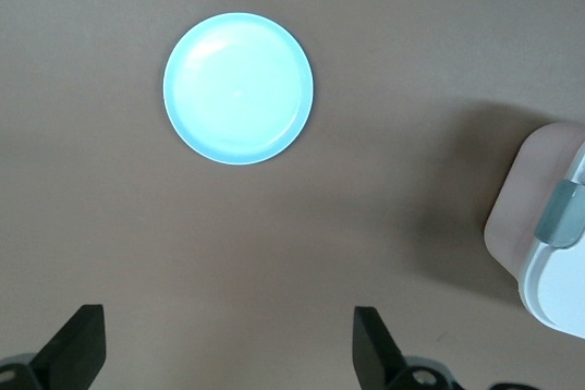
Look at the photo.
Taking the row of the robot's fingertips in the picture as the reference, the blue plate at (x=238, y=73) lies above it.
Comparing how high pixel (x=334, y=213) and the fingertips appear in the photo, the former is higher.
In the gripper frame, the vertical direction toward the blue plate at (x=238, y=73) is up.
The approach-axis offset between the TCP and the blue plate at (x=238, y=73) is 15 inches.
